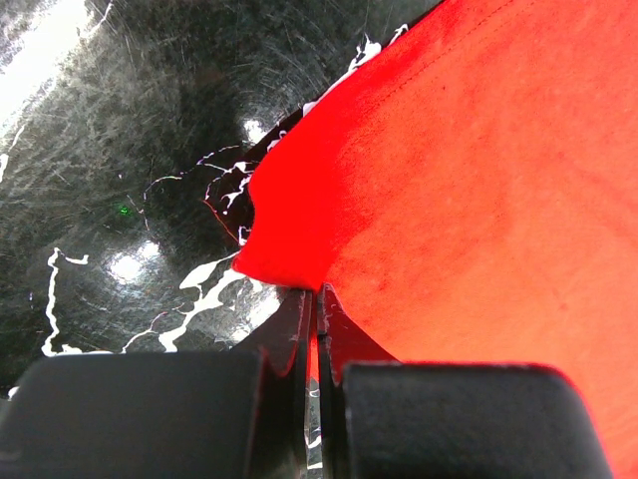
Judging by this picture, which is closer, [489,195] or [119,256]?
[119,256]

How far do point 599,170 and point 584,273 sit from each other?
0.214 feet

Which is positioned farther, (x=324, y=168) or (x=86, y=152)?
(x=324, y=168)

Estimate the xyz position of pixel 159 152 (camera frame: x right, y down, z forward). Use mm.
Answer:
(-51, -29, 123)

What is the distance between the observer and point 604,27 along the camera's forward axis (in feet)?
0.503

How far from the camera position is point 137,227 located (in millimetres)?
131

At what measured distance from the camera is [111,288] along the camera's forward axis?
0.138 metres

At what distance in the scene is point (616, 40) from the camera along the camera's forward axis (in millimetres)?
158

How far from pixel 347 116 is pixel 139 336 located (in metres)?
0.115

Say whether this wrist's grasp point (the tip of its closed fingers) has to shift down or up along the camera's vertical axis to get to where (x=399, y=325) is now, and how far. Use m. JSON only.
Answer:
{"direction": "down", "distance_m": 0.023}

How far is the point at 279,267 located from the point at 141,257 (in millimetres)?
51

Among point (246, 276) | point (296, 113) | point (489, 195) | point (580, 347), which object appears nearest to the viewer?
point (296, 113)

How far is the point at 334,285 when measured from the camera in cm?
16.8

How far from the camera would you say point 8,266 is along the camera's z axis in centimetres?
12.3

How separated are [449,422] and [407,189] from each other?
0.133m

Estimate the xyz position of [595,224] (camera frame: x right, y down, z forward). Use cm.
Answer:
(14.8, -1.0, 20.7)

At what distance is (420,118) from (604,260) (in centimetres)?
16.0

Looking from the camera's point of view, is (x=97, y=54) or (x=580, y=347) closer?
(x=97, y=54)

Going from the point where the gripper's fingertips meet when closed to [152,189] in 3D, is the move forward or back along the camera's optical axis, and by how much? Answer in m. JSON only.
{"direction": "back", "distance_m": 0.022}

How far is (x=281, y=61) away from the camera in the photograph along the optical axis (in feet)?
0.404

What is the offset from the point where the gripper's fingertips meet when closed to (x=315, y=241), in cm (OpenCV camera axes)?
(0.0, -2.0, 0.7)

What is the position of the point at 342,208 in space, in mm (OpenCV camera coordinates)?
(9, -14, 154)

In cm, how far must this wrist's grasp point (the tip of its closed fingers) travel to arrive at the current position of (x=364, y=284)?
3.5

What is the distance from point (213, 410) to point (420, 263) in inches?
6.04

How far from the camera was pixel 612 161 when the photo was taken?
0.190 metres

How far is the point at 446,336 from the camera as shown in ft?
0.695

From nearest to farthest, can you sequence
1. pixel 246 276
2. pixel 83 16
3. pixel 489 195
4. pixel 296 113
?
pixel 83 16, pixel 296 113, pixel 246 276, pixel 489 195
